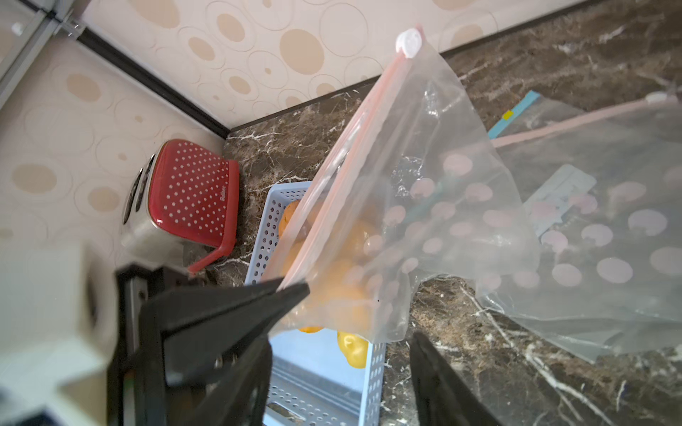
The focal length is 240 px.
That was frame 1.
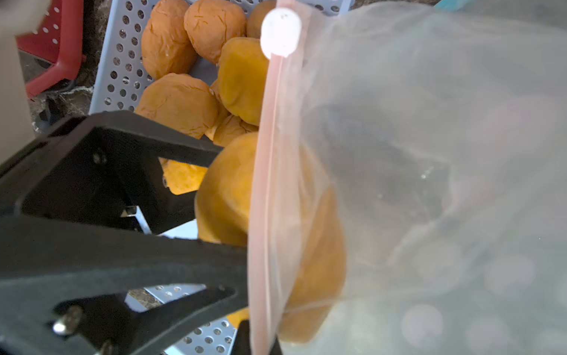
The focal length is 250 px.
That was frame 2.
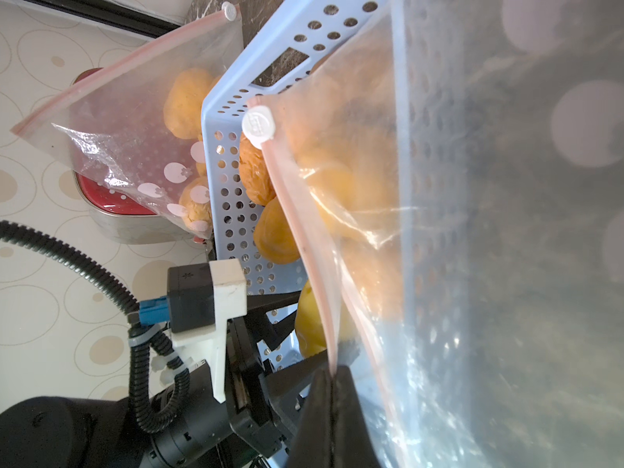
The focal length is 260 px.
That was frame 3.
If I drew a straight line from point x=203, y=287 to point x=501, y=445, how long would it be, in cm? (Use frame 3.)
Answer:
20.9
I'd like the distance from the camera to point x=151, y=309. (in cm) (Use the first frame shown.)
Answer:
13.0
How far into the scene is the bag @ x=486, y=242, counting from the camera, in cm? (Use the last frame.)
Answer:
15.3
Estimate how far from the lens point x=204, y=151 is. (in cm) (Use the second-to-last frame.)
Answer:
11.6
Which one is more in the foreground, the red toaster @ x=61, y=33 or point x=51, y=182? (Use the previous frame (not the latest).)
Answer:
point x=51, y=182
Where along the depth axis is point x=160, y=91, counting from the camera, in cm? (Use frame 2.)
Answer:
20.6
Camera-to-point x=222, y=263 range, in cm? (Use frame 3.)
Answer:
17.6
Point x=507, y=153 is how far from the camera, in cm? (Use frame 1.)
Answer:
35.4
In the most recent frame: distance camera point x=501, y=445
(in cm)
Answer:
16.0
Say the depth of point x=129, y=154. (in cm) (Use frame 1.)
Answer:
63.5
